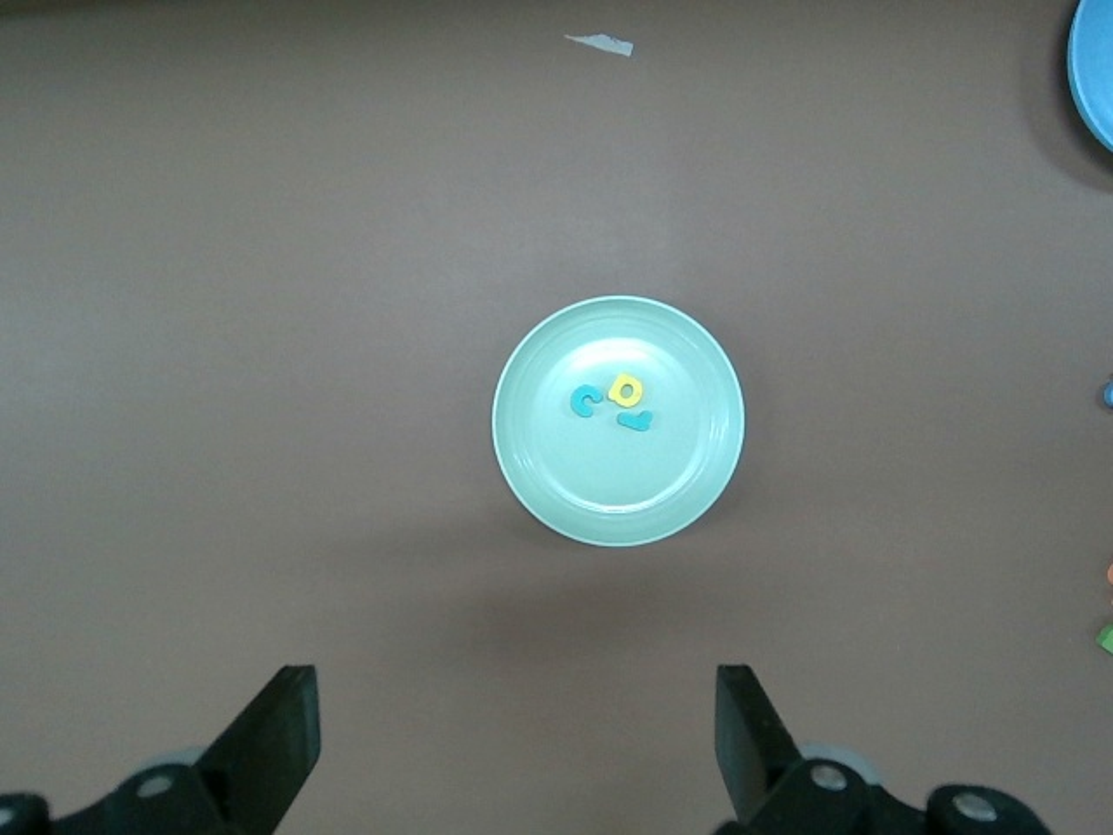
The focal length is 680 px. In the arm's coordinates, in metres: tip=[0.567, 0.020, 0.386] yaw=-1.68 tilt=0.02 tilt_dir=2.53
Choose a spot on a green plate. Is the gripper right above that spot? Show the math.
Green plate: at (619, 413)
Going straight down, the gripper lands at: (554, 451)
Offset right in the image ≈ 0.054 m
Offset up in the image ≈ 0.030 m
Image right, in the arm's axes = (cos(yaw), sin(yaw)) = (cos(-1.68), sin(-1.68)) = (-0.109, -0.994)
Image up, in the arm's axes = (-sin(yaw), cos(yaw)) = (0.994, -0.109)
Move = offset right × image right + offset up × image up = 0.054 × (-0.109, -0.994) + 0.030 × (0.994, -0.109) = (0.024, -0.057) m
New position = tip + move = (0.567, 0.020) + (0.024, -0.057) = (0.591, -0.037) m
Distance to move = √(0.024² + (-0.057)²) = 0.062 m
Lined up (within 0.02 m)? 0.062 ≥ 0.02, so no
